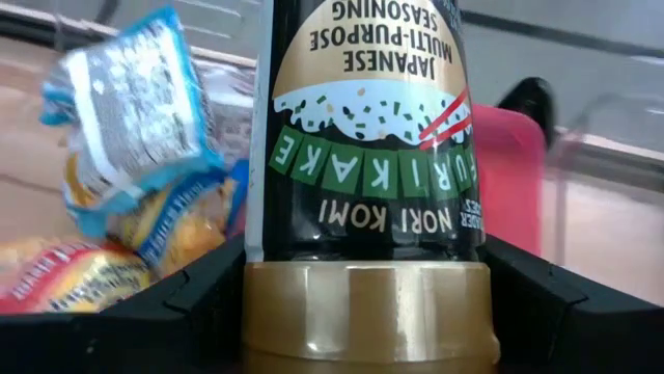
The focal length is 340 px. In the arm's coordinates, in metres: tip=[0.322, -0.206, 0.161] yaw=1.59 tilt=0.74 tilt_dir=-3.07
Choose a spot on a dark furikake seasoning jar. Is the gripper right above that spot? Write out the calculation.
Dark furikake seasoning jar: pixel (369, 135)
Going straight down, the gripper lands at: (363, 245)
Error right in the image ≈ 0.000 m
Error up in the image ≈ 0.015 m
Image right, in the arm's axes = (cos(yaw), sin(yaw)) = (cos(1.59), sin(1.59)) = (-0.019, 1.000)
Image up, in the arm's axes = (-sin(yaw), cos(yaw)) = (-1.000, -0.019)
Move = error right × image right + error up × image up = 0.000 × (-0.019, 1.000) + 0.015 × (-1.000, -0.019) = (-0.015, 0.000) m
Target = tip + move = (0.322, -0.206) + (-0.015, 0.000) = (0.307, -0.206) m
Length of the move = √((-0.015)² + 0.000²) = 0.015 m
Lined up (within 0.02 m)? 0.015 < 0.02, so yes
